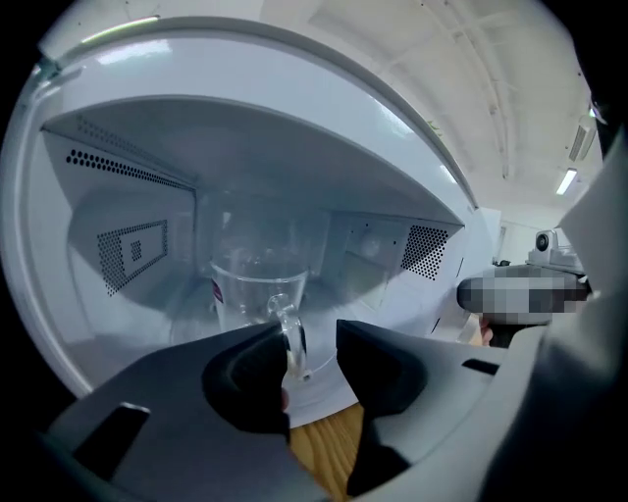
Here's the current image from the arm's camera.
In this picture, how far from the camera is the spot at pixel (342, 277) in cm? 30.3 cm
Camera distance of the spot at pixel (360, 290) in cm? 25.4 cm
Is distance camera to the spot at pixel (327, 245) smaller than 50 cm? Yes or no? Yes
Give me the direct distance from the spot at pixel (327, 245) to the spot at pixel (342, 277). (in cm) 9.5 cm
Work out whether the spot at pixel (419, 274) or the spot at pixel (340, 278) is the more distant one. The spot at pixel (340, 278)
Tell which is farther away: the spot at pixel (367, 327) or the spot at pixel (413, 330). The spot at pixel (413, 330)
